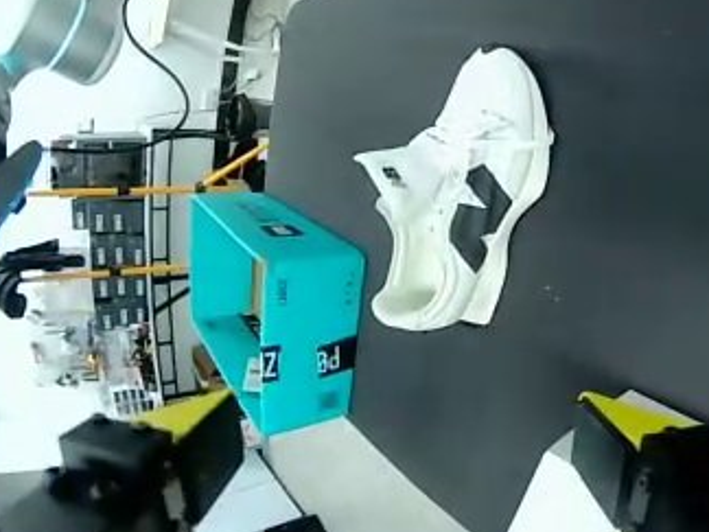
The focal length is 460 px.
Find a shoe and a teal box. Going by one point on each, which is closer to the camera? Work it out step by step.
Shoe: at (458, 189), depth: about 40.3 cm
Teal box: at (276, 281), depth: about 57.2 cm
Compare the depths: 40.3 < 57.2
Answer: shoe
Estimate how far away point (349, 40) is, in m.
0.67
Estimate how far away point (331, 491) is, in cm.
245.3
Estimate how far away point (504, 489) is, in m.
0.48
